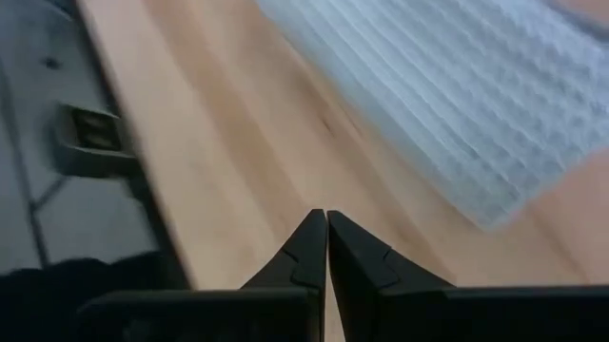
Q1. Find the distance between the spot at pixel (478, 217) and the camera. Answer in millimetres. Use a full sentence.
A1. Relative to the camera, the spot at pixel (478, 217) sits at a depth of 138 mm.

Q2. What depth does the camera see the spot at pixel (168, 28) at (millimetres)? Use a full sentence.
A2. The spot at pixel (168, 28) sits 244 mm from the camera.

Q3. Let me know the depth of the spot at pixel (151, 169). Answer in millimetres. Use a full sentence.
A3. The range from the camera to the spot at pixel (151, 169) is 232 mm.

